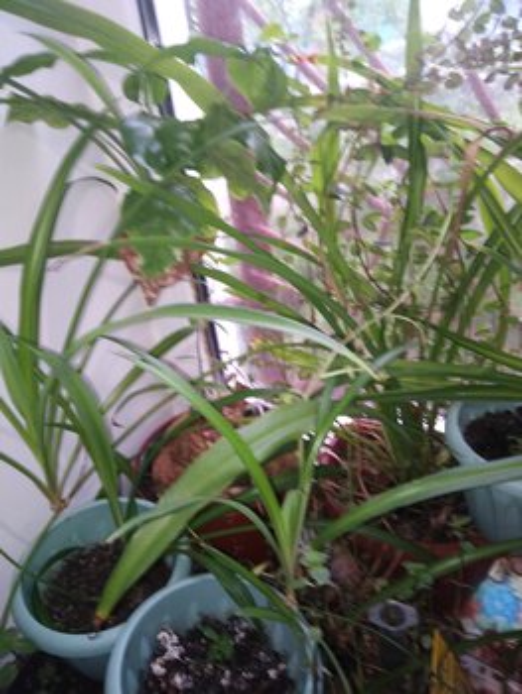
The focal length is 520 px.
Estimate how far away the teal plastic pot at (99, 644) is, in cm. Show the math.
Endpoints: (109, 505), (22, 633)
Actual size ≈ 16.9 cm
Size in the image = √((109 − 22)² + (633 − 505)²) = 155 px
Depth = focal length × actual size / size in the image = 520 × 16.9 / 155 = 56.7 cm
